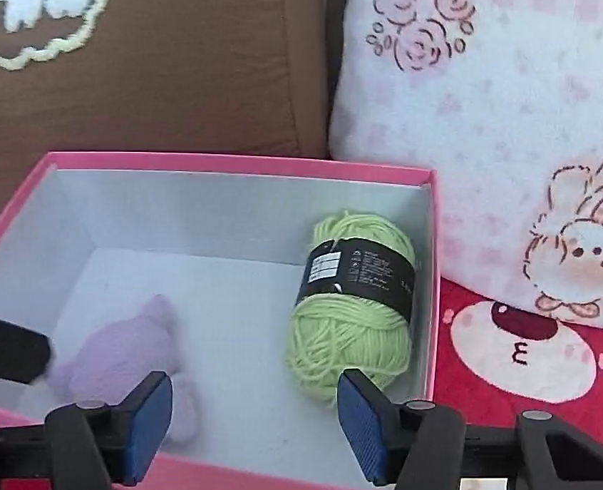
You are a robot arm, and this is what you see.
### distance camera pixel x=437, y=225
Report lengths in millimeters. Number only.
289

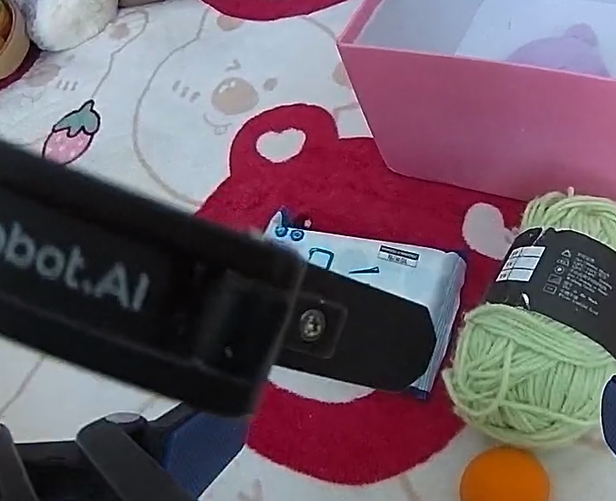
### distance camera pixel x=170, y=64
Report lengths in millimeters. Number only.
549

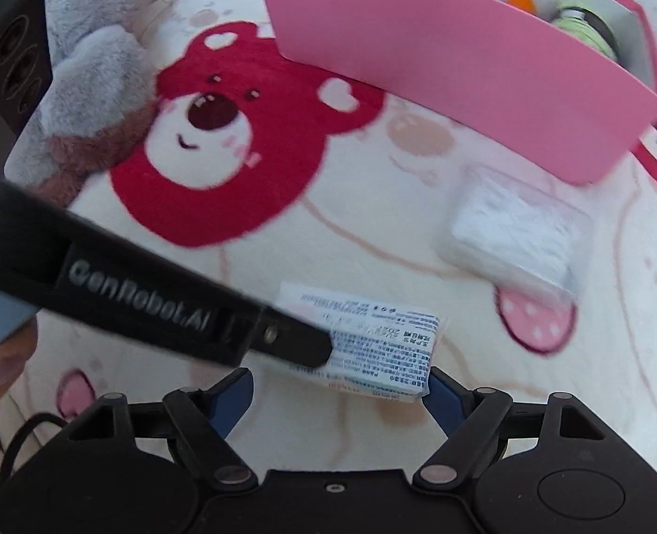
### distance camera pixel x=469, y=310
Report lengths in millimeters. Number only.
180

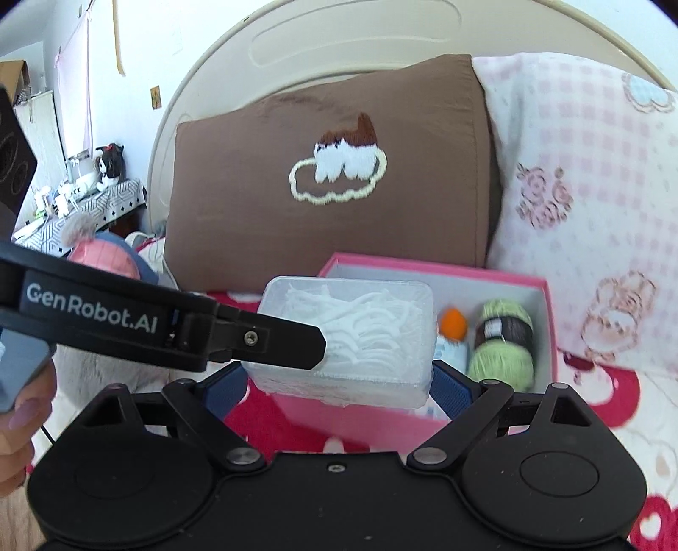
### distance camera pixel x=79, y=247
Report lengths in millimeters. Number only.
389

